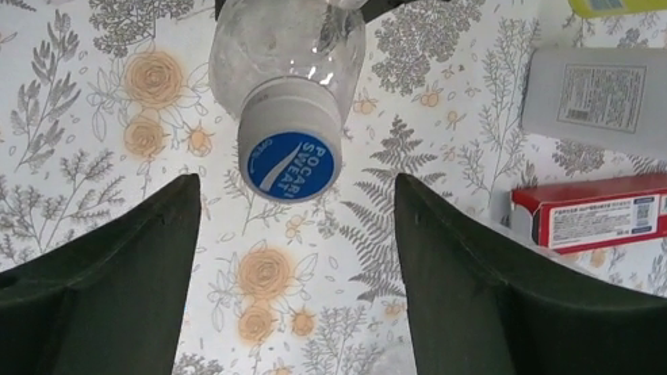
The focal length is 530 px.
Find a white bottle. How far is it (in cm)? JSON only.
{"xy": [659, 104], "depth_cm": 34.5}
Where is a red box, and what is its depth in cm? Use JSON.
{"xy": [568, 217], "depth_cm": 44.9}
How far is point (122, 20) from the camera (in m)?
0.361
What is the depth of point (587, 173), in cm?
50.1
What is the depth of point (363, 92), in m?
0.422
